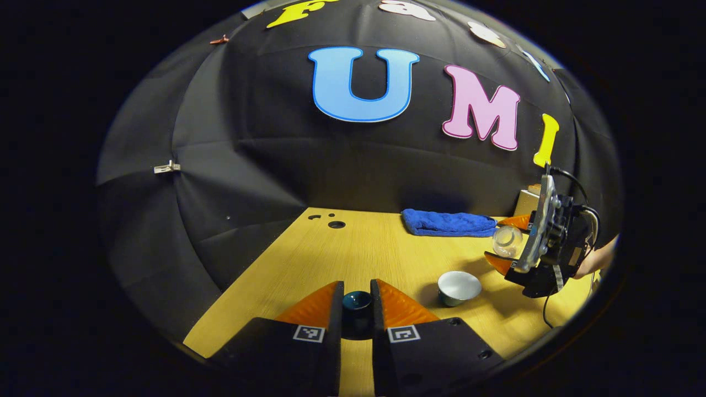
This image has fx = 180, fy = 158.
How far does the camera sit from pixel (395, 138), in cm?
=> ~49.5 cm
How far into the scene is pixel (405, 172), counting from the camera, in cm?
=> ~55.7 cm
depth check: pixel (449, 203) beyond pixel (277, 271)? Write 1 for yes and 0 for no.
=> 1
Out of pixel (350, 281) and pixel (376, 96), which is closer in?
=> Pixel (350, 281)
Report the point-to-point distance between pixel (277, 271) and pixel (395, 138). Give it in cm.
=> ~51.0 cm
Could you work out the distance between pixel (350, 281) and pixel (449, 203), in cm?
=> ~50.9 cm
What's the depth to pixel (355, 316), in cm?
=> ~9.4 cm
